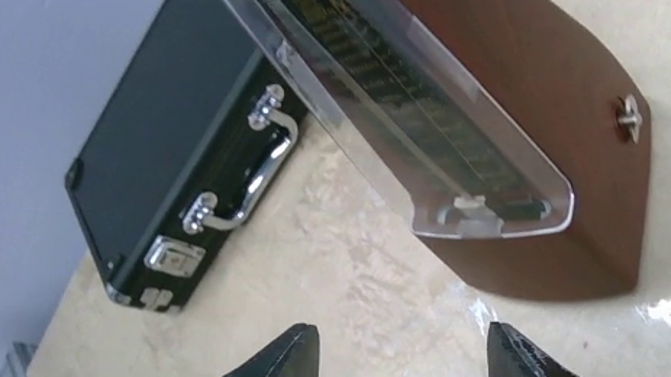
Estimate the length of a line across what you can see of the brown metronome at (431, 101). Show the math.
True span ~ 9.4 cm
Endpoints: (356, 166), (547, 1)
Span in the image = sqrt((547 - 356)**2 + (166 - 1)**2) = 252 px
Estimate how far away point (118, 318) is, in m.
0.550
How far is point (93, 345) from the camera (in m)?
0.565
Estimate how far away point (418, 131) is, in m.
0.195
